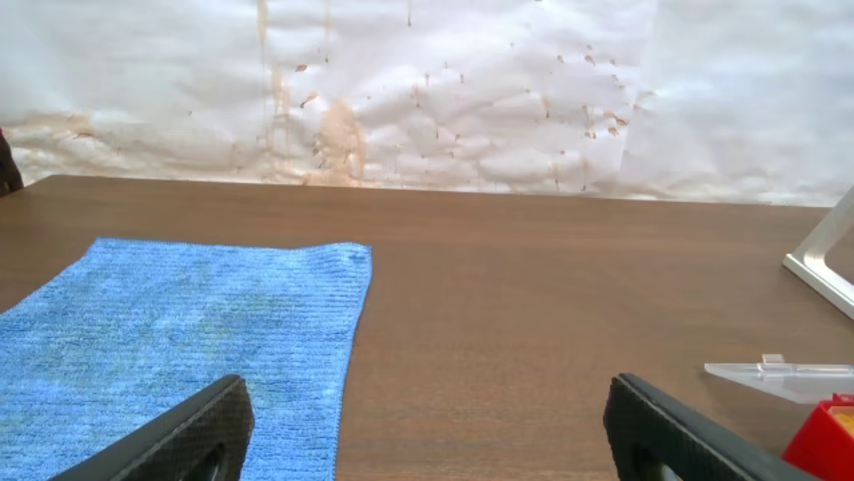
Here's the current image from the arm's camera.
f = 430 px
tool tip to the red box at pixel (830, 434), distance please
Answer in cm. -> Around 26.6 centimetres.
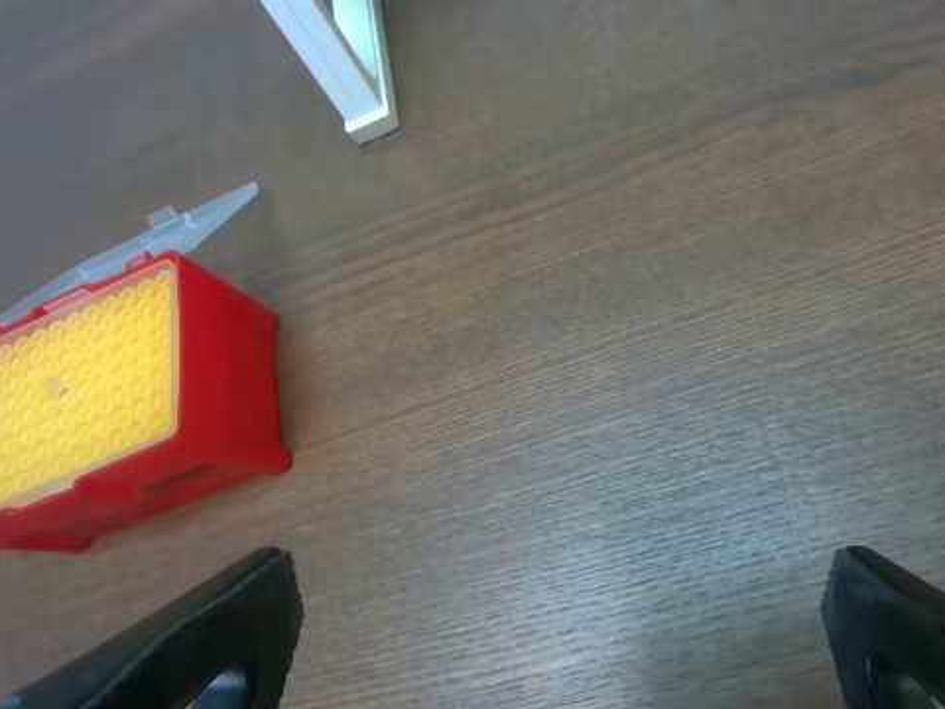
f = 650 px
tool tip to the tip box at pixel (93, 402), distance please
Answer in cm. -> Around 23.3 centimetres.
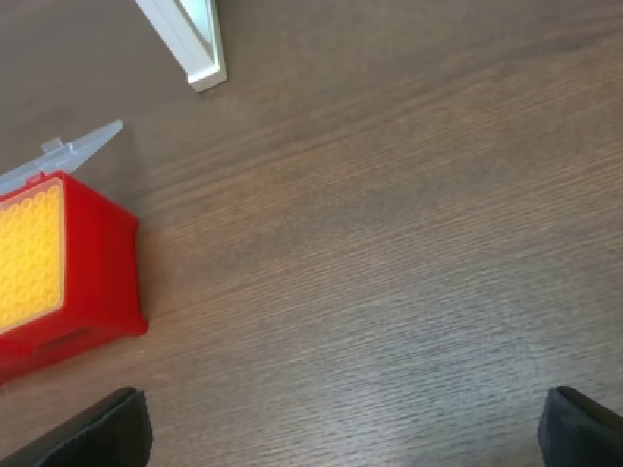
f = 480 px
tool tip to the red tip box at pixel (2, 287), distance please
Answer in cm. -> Around 23.0 centimetres.
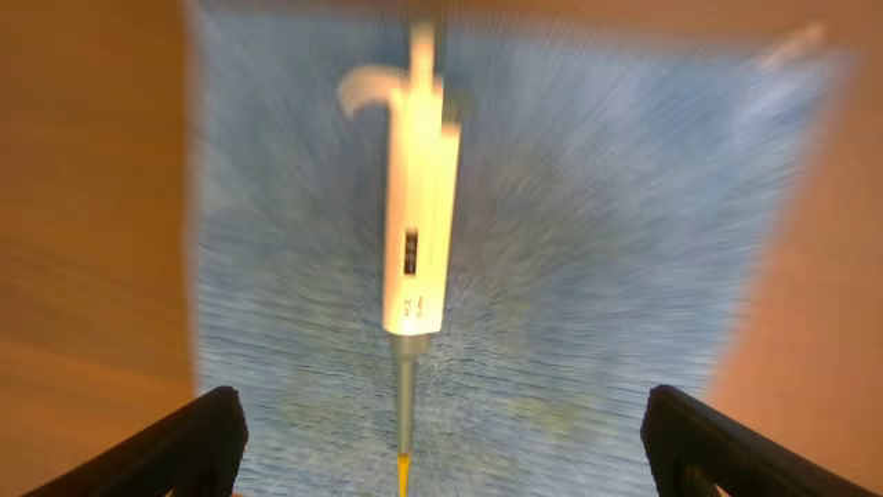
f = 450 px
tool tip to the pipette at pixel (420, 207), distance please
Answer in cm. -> Around 14.3 centimetres.
